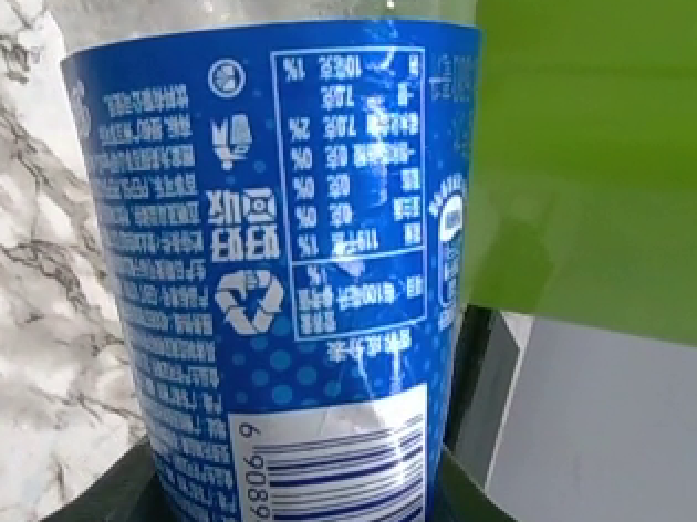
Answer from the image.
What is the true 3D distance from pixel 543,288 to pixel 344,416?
0.459 meters
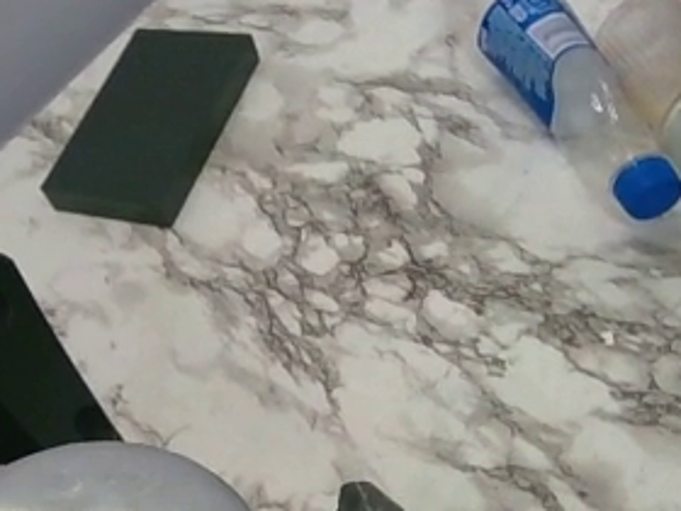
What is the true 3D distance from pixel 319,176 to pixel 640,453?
0.268 meters
